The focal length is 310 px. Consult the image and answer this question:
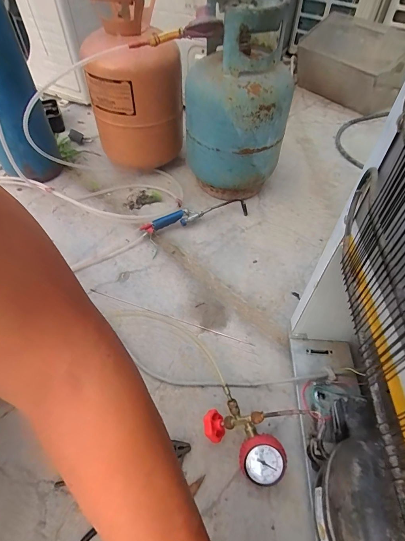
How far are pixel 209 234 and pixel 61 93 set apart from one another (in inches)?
35.97

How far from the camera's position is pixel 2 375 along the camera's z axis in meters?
0.189

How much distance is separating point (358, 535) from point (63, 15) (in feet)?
4.658

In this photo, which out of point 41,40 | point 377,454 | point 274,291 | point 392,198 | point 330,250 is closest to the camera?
point 392,198

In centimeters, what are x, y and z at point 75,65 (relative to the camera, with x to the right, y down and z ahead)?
(-45.4, -73.3, 110.4)

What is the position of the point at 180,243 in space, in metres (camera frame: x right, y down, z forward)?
(-0.054, -0.066, 0.763)

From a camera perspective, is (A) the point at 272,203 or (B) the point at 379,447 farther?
(A) the point at 272,203

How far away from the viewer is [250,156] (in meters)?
0.735

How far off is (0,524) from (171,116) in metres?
0.928

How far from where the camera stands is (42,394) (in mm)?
195

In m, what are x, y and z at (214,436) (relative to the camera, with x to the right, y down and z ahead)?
(0.018, 0.250, 0.471)

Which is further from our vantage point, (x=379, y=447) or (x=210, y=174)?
(x=210, y=174)

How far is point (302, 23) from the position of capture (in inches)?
61.36

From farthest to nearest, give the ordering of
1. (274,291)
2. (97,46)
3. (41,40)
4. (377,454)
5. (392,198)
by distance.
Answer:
(41,40)
(97,46)
(274,291)
(377,454)
(392,198)

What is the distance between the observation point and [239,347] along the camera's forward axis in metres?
0.598

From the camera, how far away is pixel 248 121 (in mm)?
665

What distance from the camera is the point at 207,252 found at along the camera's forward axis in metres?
0.751

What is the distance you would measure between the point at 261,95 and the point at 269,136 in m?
0.094

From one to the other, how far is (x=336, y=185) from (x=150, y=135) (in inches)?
22.08

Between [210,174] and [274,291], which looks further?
[210,174]

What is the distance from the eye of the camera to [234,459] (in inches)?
18.97

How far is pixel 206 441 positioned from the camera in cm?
50.1

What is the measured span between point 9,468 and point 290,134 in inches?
49.11
